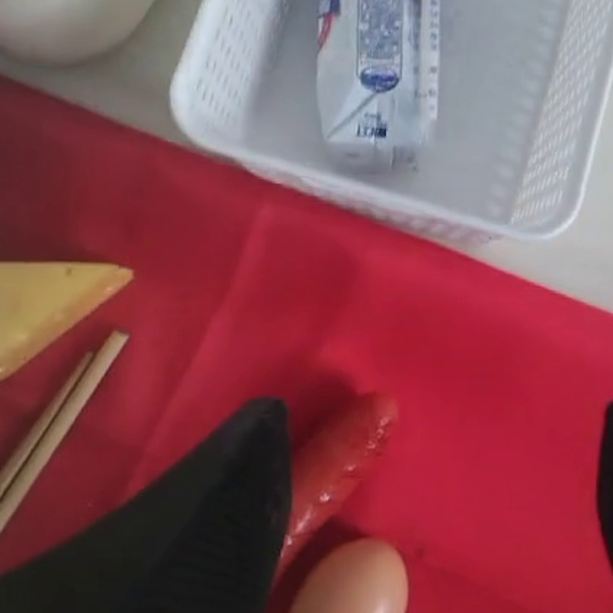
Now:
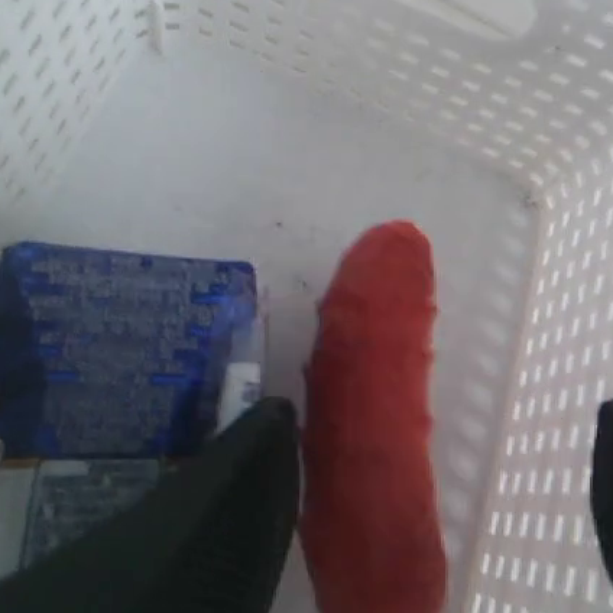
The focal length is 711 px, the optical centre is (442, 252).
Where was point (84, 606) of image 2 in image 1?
on the gripper
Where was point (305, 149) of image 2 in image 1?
out of view
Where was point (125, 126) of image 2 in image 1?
out of view
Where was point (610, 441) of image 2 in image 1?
on the gripper
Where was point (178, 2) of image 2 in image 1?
out of view
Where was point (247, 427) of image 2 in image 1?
on the gripper
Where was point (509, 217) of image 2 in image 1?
out of view
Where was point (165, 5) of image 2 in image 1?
out of view
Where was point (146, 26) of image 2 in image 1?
out of view
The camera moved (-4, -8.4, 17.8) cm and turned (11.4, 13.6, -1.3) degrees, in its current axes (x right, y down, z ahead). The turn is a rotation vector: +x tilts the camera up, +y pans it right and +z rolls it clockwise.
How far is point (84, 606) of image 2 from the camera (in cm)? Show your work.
In image 1: it moves with the camera, so can't triangulate
Estimated depth ~ 6.2 cm
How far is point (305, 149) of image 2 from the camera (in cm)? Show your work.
In image 1: out of view, so can't triangulate
Estimated depth ~ 19.8 cm
